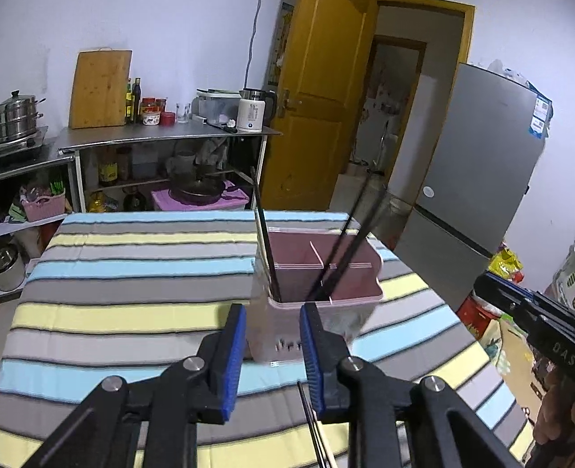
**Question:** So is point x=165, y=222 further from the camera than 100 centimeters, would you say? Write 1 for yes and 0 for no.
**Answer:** 0

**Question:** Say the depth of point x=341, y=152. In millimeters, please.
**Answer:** 2158 millimeters.

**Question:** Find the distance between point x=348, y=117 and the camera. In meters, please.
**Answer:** 1.991 meters.

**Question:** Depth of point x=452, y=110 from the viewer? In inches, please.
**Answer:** 39.1 inches.

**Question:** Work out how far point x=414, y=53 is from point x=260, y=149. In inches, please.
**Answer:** 103.4 inches.

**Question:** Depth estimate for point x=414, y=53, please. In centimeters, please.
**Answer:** 252.9 centimeters.

